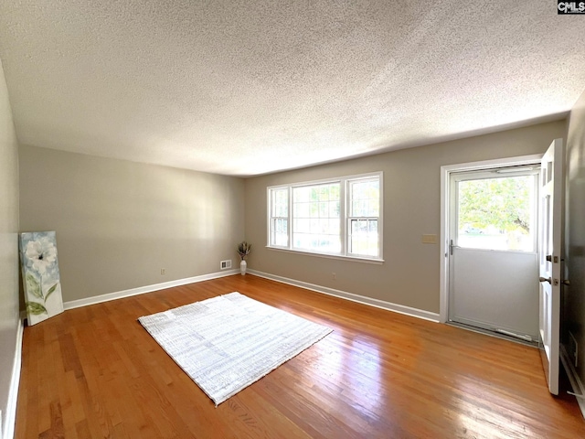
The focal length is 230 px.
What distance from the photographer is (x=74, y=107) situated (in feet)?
7.04

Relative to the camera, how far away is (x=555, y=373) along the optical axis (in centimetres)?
179

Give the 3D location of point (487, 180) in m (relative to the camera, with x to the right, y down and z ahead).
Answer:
(2.42, -0.48, 2.86)

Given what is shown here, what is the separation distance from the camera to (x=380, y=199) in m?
3.66

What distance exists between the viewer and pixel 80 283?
3.68 meters

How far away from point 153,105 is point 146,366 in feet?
7.92

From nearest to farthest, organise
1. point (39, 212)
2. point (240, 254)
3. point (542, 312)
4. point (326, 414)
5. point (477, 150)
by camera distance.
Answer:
point (326, 414) < point (542, 312) < point (477, 150) < point (39, 212) < point (240, 254)

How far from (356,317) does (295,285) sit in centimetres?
178

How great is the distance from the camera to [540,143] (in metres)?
2.47

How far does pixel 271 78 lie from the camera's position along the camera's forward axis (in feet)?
5.53

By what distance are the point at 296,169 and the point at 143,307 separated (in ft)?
11.9

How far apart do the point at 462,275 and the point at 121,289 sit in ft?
17.6

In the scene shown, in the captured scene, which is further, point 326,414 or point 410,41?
point 326,414

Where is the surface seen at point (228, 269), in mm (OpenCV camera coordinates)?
(-1574, 1234, 5727)

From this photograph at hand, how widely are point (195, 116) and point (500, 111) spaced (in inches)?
115

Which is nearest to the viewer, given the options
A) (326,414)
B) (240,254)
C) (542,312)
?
(326,414)

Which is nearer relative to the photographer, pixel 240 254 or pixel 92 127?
pixel 92 127

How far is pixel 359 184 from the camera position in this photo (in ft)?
13.2

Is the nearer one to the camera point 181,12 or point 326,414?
point 181,12

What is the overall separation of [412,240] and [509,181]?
1.28m

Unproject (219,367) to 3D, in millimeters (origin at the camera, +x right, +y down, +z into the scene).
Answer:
(-679, 1379, 2160)

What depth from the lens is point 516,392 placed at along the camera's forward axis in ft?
6.00

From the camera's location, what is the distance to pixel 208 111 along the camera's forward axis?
2.21 meters
